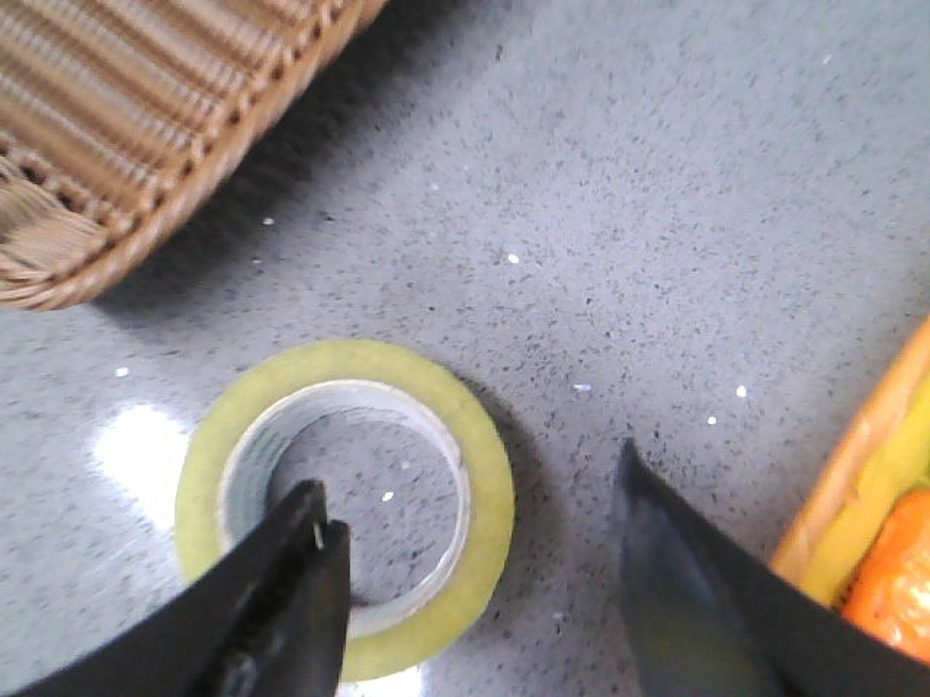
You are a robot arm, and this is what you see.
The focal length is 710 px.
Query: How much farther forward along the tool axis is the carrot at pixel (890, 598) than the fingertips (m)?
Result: 0.097 meters
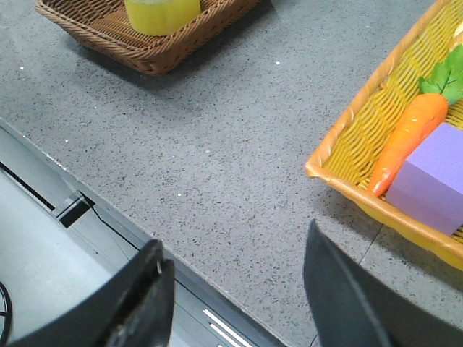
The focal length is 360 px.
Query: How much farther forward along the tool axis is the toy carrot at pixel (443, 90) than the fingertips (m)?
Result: 0.293 meters
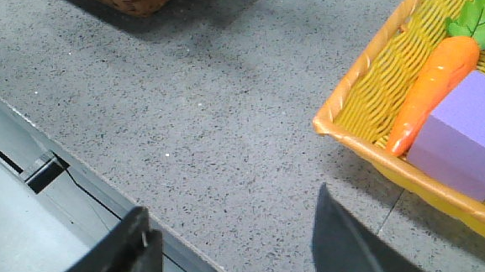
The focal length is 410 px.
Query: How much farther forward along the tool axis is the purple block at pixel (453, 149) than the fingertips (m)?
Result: 0.165 meters
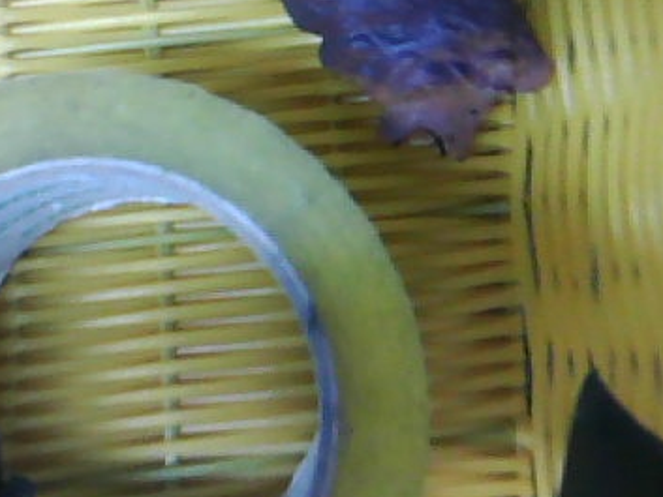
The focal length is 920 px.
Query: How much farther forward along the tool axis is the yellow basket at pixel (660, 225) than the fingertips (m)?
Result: 0.053 meters
